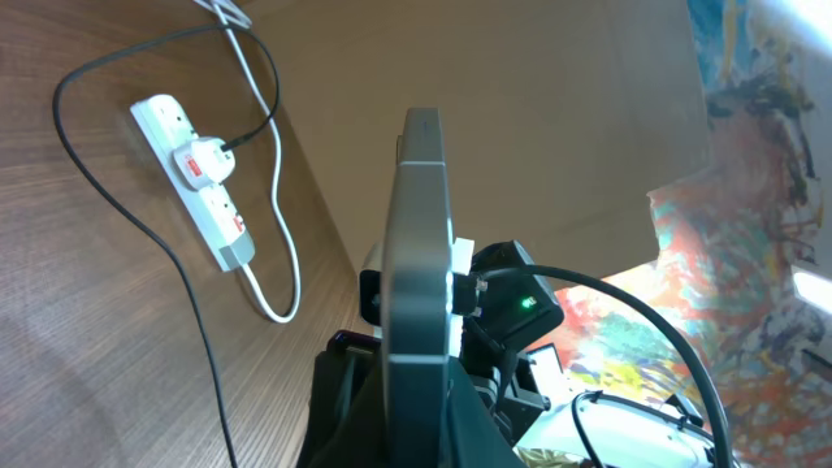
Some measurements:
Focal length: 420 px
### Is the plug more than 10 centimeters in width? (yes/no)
no

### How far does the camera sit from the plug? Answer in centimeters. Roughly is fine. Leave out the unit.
43

